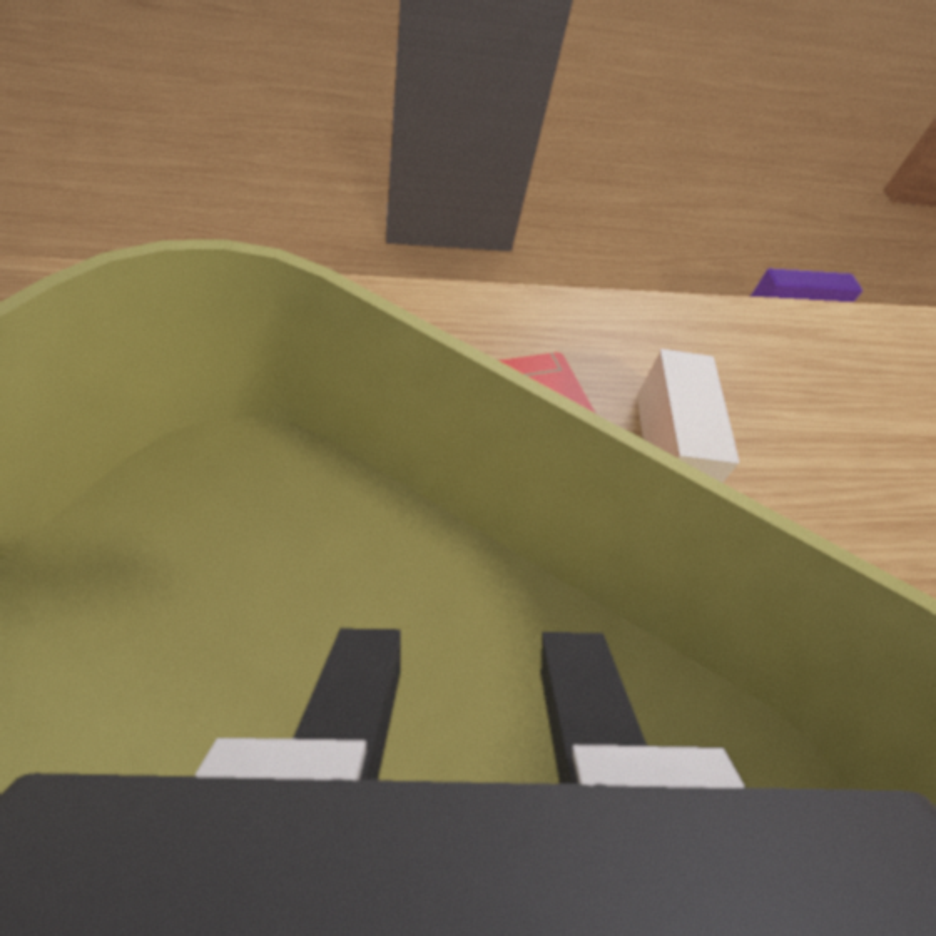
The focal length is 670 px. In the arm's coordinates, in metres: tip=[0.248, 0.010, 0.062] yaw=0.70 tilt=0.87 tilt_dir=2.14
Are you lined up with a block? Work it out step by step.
Block: pixel (687, 413)
Going straight down, the gripper lands at: (433, 735)
Offset right in the image ≈ 0.096 m
Offset up in the image ≈ 0.125 m
Image right, in the arm's axes = (cos(yaw), sin(yaw)) = (cos(0.70), sin(0.70)) = (0.765, 0.644)
Image up, in the arm's axes = (-sin(yaw), cos(yaw)) = (-0.644, 0.765)
Move = offset right × image right + offset up × image up = 0.096 × (0.765, 0.644) + 0.125 × (-0.644, 0.765) = (-0.007, 0.157) m
New position = tip + move = (0.248, 0.010) + (-0.007, 0.157) = (0.241, 0.167) m
Distance to move = √((-0.007)² + 0.157²) = 0.157 m
Lined up (within 0.02 m)? 0.157 ≥ 0.02, so no
